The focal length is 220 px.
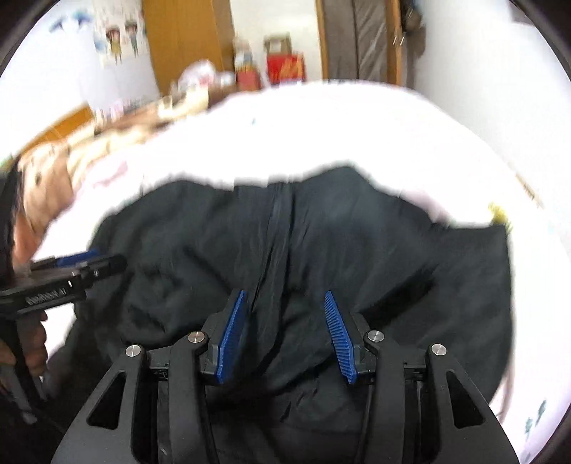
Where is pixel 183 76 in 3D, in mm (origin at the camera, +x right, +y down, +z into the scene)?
(-851, -1394, 1335)

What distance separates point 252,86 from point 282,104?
1.68 meters

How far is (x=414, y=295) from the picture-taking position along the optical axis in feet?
0.48

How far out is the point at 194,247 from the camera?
194mm

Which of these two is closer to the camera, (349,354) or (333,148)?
(349,354)

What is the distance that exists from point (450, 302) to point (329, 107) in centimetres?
64.0

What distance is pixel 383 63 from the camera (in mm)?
1853

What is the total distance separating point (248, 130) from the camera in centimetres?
50.5

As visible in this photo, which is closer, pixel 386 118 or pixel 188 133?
pixel 386 118

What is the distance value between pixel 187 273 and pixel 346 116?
20.81 inches

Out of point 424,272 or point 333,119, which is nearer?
point 424,272

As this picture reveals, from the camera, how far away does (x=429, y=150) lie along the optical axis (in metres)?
0.30

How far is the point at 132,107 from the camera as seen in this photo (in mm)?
1123

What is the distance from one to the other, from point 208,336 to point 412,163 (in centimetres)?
34.9

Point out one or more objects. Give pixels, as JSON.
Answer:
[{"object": "wooden wardrobe", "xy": [186, 43]}]

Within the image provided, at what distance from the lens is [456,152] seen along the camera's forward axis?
10.93 inches

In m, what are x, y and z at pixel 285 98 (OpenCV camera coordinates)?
(0.008, -0.528, 0.698)

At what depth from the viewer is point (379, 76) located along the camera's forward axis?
2.00 metres
